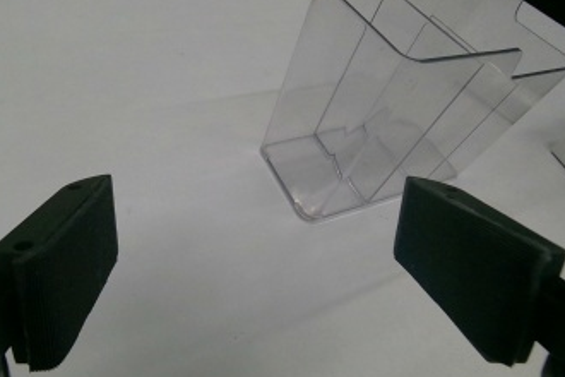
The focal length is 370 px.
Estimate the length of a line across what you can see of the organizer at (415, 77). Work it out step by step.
Actual size: about 14.4 cm
Edge pixels: (271, 120), (535, 34)
Apparent size = sqrt((535 - 271)^2 + (120 - 34)^2) = 278 px
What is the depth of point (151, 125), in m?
0.224
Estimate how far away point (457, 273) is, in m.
0.083
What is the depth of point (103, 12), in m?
0.284
